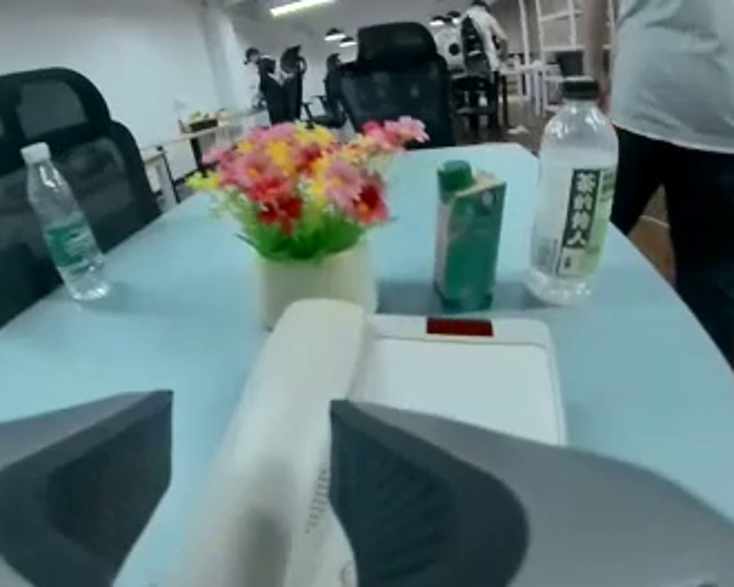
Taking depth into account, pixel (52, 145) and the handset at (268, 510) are 25 inches apart.
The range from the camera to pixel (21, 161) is 12 inches.
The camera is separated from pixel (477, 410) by 7 inches.
